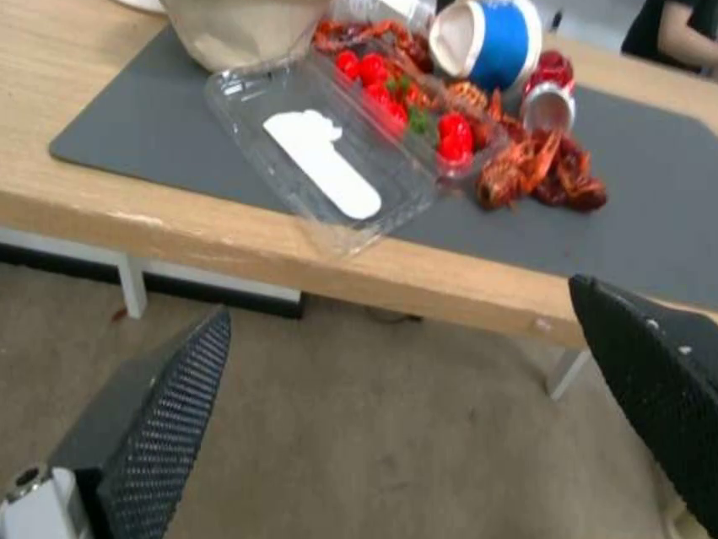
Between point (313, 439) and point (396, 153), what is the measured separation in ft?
2.51

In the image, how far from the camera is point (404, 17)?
49.1 cm

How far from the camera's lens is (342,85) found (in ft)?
1.17

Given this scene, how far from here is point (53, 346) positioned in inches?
38.91

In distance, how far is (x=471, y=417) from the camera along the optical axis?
1.11 meters

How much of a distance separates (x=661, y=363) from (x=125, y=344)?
1158mm

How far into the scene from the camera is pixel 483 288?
0.886 feet

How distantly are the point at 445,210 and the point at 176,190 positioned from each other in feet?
0.63

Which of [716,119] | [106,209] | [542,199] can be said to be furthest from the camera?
[716,119]

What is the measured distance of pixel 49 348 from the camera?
98.0 centimetres

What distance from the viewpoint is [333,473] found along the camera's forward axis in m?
0.94

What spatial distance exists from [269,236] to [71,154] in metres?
0.14

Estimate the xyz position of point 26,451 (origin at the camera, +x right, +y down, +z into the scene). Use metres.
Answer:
(-0.679, 0.279, 0.839)

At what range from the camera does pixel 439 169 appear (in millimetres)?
303

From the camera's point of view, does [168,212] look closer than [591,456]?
Yes

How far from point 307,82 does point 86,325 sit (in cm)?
95.6

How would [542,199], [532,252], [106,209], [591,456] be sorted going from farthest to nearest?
[591,456] → [542,199] → [532,252] → [106,209]

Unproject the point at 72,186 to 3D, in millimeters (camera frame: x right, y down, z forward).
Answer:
(-176, -38, 252)

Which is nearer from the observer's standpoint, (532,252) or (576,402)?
(532,252)

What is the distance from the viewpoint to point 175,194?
268 millimetres

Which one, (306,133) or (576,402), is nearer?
(306,133)

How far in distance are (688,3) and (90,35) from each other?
1.83 meters

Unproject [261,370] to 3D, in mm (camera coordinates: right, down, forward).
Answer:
(-245, 197, 1057)
